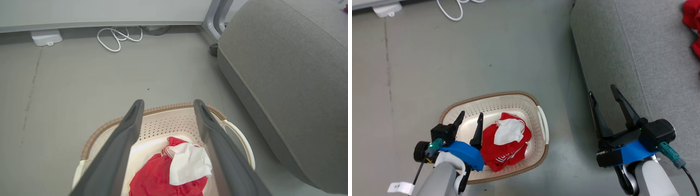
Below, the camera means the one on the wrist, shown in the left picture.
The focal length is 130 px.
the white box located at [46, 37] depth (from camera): 0.472 m
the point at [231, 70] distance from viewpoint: 0.485 m
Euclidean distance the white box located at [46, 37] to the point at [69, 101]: 0.293 m
